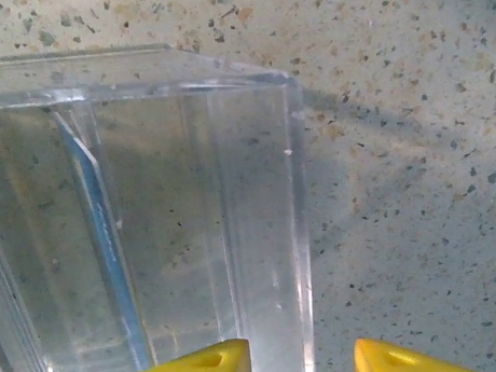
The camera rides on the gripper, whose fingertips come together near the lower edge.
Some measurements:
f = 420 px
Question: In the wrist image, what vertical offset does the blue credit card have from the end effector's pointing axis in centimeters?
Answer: 2.6 centimetres up

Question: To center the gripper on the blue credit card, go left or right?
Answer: left

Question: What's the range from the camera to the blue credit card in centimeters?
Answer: around 12.6 centimetres

